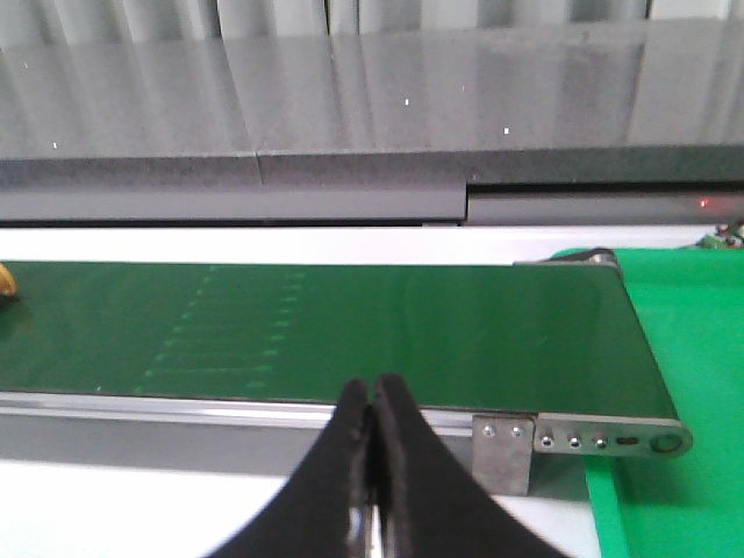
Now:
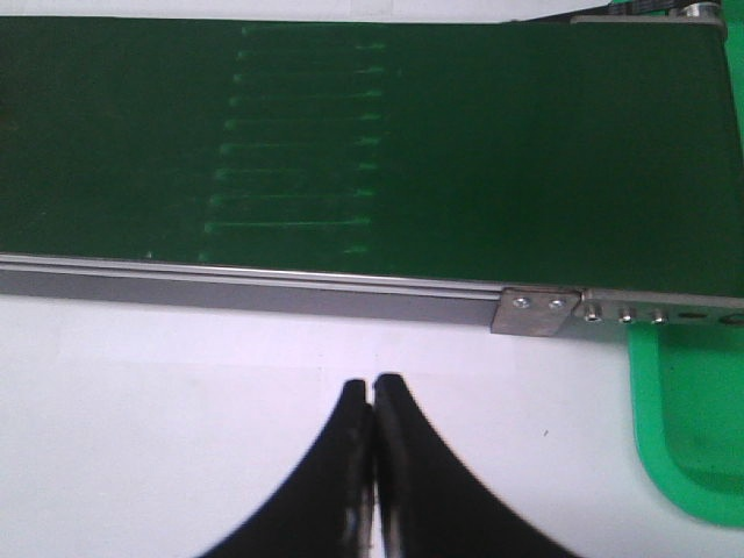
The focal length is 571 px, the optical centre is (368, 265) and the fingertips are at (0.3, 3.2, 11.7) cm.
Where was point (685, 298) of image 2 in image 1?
[614, 418]
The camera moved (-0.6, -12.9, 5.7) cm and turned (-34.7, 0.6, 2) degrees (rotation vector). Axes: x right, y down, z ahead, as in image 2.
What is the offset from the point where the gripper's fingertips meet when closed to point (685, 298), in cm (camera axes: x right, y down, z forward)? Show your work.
In image 1: (614, 418)
Lens distortion: small
Corrected for the turn = (614, 418) rotated by (34.7, -0.6, -2) degrees = (613, 52)
Shift in y = 52 - 298 = -246 px
Pixels from centre = 52 - 265 = -213 px
Depth = (focal length * move down - pixels from centre * move ahead) / shift = (571 * (-12.9) - (-213) * 5.7) / (-246) = (-7365.9 - (-1214.1)) / (-246) = -6151.8 / (-246) = 25.0 cm
Right of the camera ~ 13.7 cm
Down from the camera ~ 1.4 cm
From the fingertips = (right, down, depth) - fingertips = (13.7, 1.4, 25.0) - (0.3, 3.2, 11.7) = (13.4, -1.8, 13.3) cm
Would closing now pinch that exact spot? no
